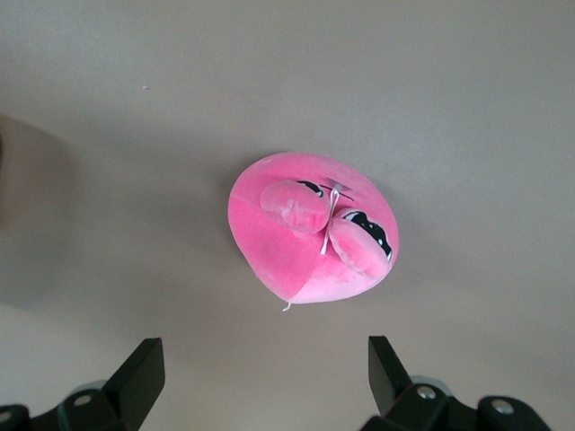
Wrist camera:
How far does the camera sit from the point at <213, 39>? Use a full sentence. The camera sees the point at <213, 39> at a depth of 40.9 centimetres.
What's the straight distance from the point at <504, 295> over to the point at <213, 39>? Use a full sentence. The straight-line distance between the point at <504, 295> and the point at <213, 39> is 47.8 centimetres.
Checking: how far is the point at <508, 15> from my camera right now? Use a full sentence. By my estimate, the point at <508, 15> is 38.1 centimetres from the camera.
